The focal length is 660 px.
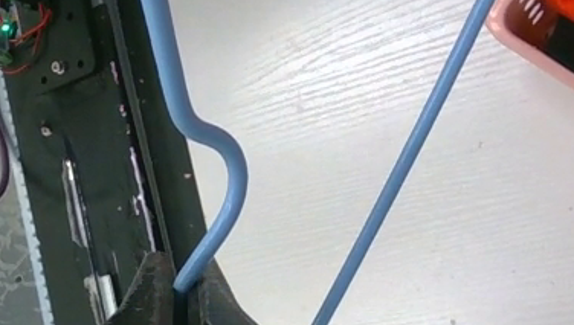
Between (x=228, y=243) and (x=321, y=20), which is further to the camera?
(x=228, y=243)

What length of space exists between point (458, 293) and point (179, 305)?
32.4 centimetres

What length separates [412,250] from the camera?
0.416 m

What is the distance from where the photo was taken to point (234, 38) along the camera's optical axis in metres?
0.464

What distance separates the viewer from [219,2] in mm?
469

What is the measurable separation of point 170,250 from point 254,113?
12.5 centimetres

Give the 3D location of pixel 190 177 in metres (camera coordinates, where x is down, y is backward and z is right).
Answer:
(0.011, -0.486, -0.073)

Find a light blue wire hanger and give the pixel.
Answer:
(156, 20)

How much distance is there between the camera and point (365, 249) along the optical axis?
1.376 feet

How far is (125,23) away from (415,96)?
0.238 meters

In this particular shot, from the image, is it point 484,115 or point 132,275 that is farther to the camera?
point 132,275

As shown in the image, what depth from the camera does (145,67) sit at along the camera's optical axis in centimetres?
50.3

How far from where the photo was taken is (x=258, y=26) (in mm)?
456

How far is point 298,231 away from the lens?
17.52 inches

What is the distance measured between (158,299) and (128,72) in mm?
423

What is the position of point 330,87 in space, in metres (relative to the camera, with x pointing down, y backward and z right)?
(-0.048, -0.436, 0.026)

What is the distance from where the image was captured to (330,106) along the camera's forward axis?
436 mm

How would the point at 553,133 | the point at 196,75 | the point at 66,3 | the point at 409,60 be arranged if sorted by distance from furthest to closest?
the point at 66,3 → the point at 196,75 → the point at 409,60 → the point at 553,133
